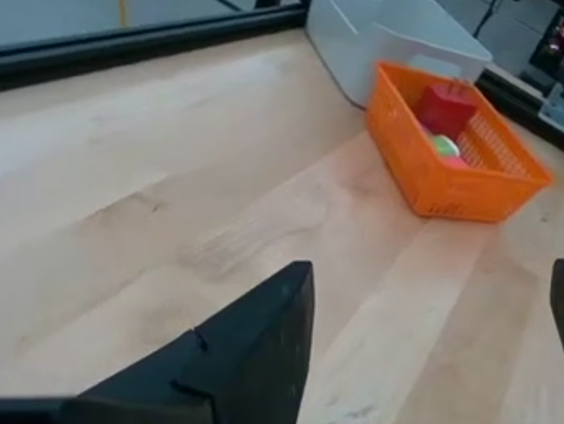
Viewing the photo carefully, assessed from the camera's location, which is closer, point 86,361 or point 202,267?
point 86,361

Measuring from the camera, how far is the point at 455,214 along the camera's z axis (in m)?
0.395

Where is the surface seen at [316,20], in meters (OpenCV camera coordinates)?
(0.038, -0.204, 0.566)

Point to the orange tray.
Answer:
[452,144]

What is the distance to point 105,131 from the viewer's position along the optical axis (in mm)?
360

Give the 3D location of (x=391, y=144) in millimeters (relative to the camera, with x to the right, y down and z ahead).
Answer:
(89, -54, 424)

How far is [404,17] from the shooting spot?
24.15 inches

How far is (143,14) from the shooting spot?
2399 millimetres

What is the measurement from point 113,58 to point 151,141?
0.095 m

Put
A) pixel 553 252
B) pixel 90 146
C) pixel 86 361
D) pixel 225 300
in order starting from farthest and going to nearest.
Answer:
1. pixel 553 252
2. pixel 90 146
3. pixel 225 300
4. pixel 86 361

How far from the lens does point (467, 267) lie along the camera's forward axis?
362 mm

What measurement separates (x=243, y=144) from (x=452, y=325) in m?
0.192

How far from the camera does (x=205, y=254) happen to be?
30.5cm

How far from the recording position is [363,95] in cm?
48.5

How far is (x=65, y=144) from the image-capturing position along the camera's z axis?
0.340 metres

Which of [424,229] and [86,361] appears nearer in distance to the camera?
[86,361]

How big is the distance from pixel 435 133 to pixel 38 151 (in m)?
0.298
